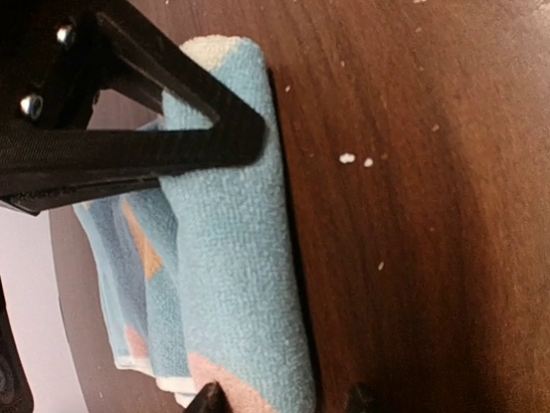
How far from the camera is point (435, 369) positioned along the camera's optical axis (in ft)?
0.245

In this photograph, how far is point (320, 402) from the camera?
0.101 m

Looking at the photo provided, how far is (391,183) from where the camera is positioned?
0.280 ft

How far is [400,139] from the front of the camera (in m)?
0.083

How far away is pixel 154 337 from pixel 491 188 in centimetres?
13.8

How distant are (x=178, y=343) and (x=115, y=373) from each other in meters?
0.203

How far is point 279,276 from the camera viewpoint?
9.5 cm

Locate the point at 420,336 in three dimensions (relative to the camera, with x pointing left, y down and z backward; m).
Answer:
(-0.039, 0.034, -0.078)

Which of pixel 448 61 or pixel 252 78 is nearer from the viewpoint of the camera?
pixel 448 61

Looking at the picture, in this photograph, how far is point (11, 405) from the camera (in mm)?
67

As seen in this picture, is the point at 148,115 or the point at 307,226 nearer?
the point at 307,226

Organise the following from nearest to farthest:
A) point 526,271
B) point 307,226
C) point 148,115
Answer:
point 526,271
point 307,226
point 148,115

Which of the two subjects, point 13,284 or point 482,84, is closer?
point 482,84

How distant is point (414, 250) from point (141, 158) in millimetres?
72

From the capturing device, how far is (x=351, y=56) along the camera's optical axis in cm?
9.3

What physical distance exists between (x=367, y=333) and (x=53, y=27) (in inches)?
4.75

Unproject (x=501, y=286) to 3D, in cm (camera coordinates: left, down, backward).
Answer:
(-5.3, 1.8, -6.4)

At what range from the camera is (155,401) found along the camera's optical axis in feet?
0.663

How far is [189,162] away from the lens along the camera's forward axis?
8.5cm

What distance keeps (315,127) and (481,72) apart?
0.052 m

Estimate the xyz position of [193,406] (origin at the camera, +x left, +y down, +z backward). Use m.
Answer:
(0.021, 0.050, -0.072)

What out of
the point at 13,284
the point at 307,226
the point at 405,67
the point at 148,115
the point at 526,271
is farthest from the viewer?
the point at 13,284

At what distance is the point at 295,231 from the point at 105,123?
22.2 cm
